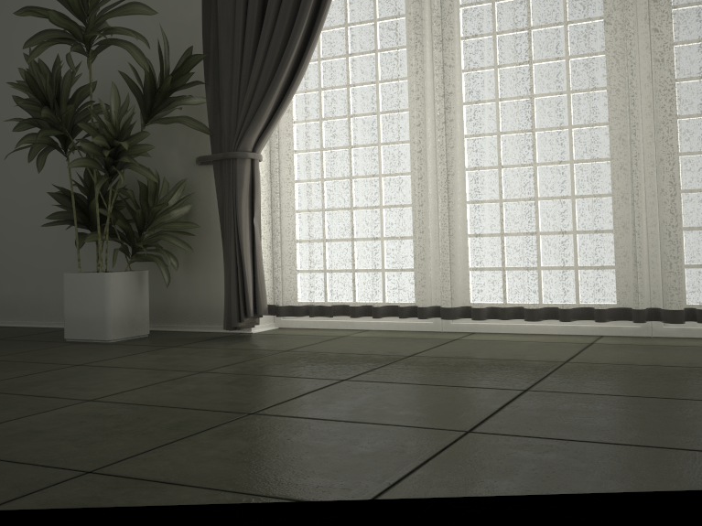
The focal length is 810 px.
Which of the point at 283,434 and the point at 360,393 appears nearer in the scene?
the point at 283,434

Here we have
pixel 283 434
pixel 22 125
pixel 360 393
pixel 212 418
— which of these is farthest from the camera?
pixel 22 125

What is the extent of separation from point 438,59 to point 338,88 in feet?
1.84

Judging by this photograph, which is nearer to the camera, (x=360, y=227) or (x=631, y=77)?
(x=631, y=77)

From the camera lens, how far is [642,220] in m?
3.44

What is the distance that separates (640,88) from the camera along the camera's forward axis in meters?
3.46

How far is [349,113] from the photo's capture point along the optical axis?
4001 mm

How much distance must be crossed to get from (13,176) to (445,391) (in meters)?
3.75

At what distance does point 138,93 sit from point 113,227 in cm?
76

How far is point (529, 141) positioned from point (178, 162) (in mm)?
2038

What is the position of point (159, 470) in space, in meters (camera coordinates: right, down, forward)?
(-0.39, 0.43, 1.69)

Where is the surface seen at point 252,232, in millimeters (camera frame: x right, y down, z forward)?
(-501, -153, 4079)

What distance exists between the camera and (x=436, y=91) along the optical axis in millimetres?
3818

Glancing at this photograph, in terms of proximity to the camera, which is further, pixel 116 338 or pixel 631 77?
pixel 116 338

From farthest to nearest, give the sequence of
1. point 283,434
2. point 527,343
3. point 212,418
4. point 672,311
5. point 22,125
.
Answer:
point 22,125 > point 527,343 > point 672,311 > point 212,418 > point 283,434

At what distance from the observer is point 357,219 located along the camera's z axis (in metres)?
4.01

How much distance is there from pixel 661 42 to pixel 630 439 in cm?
211

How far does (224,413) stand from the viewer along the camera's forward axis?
89.0 inches

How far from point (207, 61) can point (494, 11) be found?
1.53 meters

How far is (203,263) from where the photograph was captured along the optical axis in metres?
4.52

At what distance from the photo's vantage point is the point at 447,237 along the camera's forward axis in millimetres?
3794

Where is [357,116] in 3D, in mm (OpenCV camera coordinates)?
(32, -730, 3996)

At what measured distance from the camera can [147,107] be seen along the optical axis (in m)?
4.15
